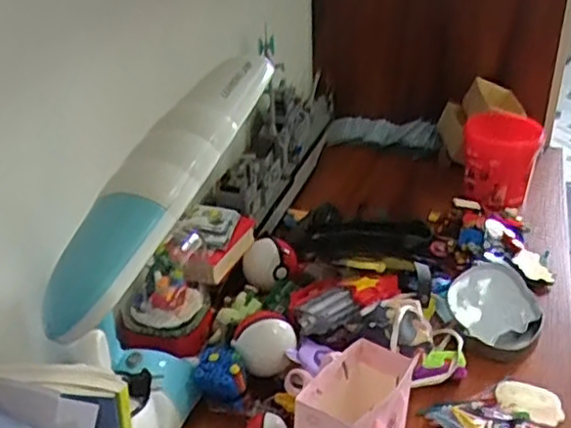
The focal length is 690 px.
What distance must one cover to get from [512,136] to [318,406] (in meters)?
0.676

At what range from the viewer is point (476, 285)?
0.928 m

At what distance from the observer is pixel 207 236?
3.044 ft

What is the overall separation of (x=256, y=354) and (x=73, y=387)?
34.6cm

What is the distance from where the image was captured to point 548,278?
0.996m

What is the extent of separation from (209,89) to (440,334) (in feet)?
1.656

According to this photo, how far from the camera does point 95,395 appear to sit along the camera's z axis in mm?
466

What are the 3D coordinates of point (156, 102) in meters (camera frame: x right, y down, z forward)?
(-0.204, -0.178, 1.107)

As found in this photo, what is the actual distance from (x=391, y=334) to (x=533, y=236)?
1.420 ft

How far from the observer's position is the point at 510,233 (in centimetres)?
106.1

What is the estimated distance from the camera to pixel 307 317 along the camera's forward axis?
0.824 meters

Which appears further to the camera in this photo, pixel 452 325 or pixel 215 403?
pixel 452 325

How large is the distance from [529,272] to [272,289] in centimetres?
38.0

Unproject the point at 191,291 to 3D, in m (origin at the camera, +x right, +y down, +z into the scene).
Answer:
(-0.117, 0.096, 0.860)

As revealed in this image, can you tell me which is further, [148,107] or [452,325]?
[148,107]

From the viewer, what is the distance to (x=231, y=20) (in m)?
1.146

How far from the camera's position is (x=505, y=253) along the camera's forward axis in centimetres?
101.9

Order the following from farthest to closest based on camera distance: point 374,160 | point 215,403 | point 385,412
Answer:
point 374,160, point 215,403, point 385,412

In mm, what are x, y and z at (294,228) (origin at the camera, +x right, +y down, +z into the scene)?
(16, 24, 1167)

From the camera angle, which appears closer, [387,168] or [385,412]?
[385,412]

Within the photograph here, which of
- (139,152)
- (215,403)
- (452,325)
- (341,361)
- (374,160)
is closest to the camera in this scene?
(139,152)

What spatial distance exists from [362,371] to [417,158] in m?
0.793

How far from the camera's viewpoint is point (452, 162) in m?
1.372
